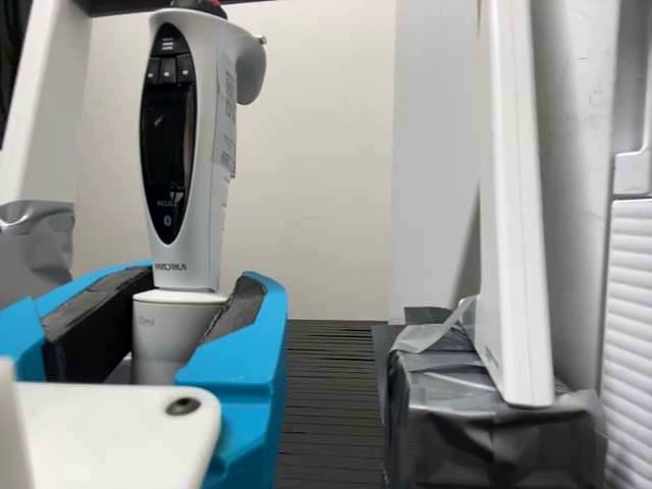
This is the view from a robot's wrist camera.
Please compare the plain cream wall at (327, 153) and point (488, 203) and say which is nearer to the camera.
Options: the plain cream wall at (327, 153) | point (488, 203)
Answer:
point (488, 203)
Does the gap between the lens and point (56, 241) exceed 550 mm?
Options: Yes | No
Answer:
No
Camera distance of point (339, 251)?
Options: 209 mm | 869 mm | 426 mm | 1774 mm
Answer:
869 mm
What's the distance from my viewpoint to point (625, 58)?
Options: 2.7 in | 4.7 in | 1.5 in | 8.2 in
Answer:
8.2 in
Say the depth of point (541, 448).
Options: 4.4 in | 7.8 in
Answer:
7.8 in
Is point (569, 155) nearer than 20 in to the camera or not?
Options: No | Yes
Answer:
Yes
